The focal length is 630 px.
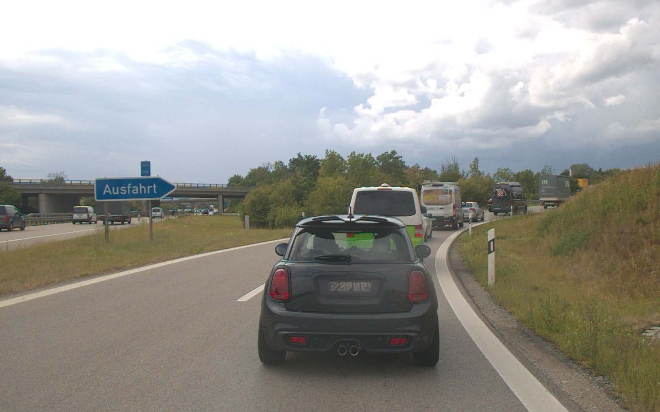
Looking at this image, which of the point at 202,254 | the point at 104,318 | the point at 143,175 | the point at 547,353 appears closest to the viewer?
the point at 547,353

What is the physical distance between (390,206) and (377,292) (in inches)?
450

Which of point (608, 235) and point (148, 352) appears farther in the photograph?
point (608, 235)

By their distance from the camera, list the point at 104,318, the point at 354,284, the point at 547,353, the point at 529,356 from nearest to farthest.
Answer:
the point at 354,284, the point at 529,356, the point at 547,353, the point at 104,318

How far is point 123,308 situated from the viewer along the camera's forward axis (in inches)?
377

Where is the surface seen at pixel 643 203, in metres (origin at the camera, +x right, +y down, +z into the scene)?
(9.40, -0.07, 18.70)

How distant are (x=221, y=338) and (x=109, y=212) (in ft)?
188

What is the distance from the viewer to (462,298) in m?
10.5

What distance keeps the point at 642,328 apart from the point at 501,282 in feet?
14.2

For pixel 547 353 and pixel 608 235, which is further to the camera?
pixel 608 235

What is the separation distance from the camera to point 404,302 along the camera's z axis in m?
5.82

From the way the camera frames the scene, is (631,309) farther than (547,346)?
Yes

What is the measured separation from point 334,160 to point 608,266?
59.0m

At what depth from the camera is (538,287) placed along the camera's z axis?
39.4ft

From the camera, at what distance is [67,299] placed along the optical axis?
10.4 metres

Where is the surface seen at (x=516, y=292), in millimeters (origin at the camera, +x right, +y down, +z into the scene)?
(3215, 1419, 10818)

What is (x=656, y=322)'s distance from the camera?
8.48 metres

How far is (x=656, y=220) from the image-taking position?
15.2 m

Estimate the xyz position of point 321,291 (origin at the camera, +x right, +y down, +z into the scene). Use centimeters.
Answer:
(-8, 74, 575)

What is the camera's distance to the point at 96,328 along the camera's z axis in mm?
8040

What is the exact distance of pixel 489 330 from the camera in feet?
25.6

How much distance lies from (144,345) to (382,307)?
2.94 metres

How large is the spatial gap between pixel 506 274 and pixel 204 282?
6178 millimetres
